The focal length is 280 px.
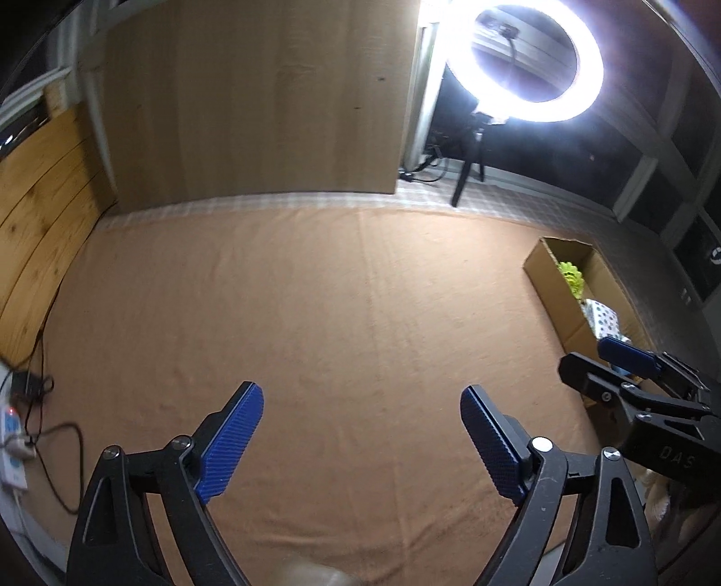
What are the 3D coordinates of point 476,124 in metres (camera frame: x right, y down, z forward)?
(0.215, -0.344, 0.409)

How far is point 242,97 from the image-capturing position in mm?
310

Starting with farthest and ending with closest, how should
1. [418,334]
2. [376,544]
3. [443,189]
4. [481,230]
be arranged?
[443,189]
[481,230]
[418,334]
[376,544]

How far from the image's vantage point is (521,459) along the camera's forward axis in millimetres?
60

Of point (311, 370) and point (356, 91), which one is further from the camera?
point (356, 91)

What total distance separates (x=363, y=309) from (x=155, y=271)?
30.0 centimetres

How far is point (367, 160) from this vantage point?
42.4 centimetres

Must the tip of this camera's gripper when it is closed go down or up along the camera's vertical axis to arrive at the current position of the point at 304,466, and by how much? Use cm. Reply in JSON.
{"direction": "down", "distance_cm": 10.6}

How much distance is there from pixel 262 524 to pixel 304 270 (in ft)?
0.94

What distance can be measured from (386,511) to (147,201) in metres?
0.61

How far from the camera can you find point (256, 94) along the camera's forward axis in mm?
313

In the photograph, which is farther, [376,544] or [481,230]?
[481,230]

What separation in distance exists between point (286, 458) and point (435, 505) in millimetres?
142

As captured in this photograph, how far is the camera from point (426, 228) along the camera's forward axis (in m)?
0.42

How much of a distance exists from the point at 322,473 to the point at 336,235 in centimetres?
30.2

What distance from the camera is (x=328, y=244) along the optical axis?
37.3cm

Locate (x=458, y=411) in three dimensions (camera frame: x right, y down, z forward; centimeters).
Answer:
(9.8, 10.6, 25.7)

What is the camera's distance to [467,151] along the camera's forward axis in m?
0.43

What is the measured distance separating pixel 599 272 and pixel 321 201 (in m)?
0.52

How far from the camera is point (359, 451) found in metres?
0.23

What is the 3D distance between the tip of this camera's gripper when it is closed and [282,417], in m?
0.14

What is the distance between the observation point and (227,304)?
0.30 m

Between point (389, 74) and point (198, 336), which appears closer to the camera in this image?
point (198, 336)

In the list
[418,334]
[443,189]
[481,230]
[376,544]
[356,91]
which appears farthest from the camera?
[443,189]

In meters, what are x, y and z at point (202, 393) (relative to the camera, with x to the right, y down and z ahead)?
(-0.160, 0.086, 0.235)

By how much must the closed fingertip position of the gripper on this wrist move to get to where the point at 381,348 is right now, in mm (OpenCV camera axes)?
(21, 9, 160)

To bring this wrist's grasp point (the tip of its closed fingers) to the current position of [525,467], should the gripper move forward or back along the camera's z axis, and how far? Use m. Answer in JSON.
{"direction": "back", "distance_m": 0.072}
